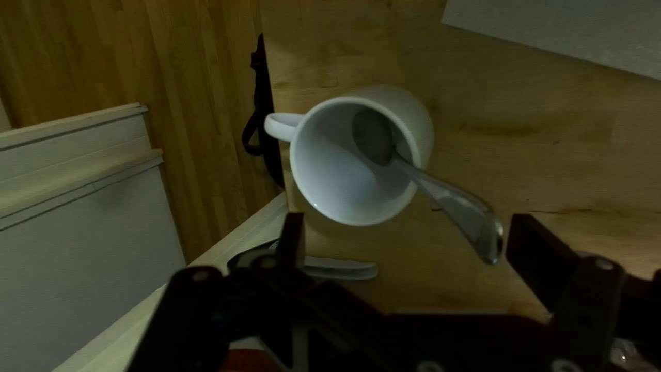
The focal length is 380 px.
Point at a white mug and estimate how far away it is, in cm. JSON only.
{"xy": [359, 191], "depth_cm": 26.5}
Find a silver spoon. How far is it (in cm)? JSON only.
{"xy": [375, 122], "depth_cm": 29.1}
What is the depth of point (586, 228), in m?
0.285
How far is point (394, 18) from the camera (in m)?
0.279
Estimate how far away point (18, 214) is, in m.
1.151
